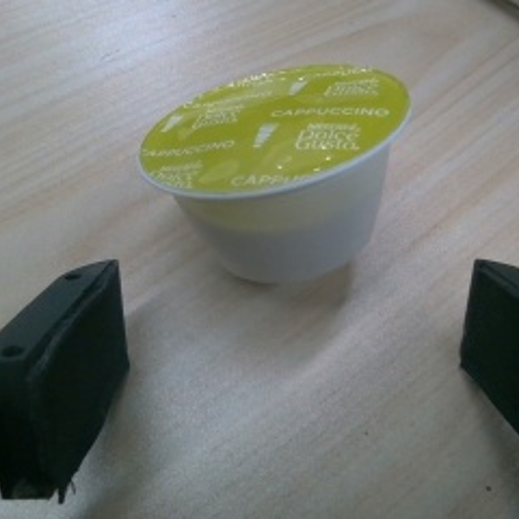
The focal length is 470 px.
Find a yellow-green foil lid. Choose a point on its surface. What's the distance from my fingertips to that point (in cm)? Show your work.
Where the fingertips would meet: at (288, 290), depth ≈ 11.4 cm
Yellow-green foil lid: at (267, 132), depth ≈ 8.7 cm
Forward = object depth − fingertip depth = 8.7 − 11.4 = -2.7 cm
Right of the fingertips ≈ -0.6 cm
Down from the fingertips ≈ -3.1 cm
Distance = √(forward² + right² + down²) = √((-2.7)² + (-0.6)² + (-3.1)²) = 4.2 cm
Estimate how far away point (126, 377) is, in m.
0.104
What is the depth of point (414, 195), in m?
0.128
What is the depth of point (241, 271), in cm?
10.7
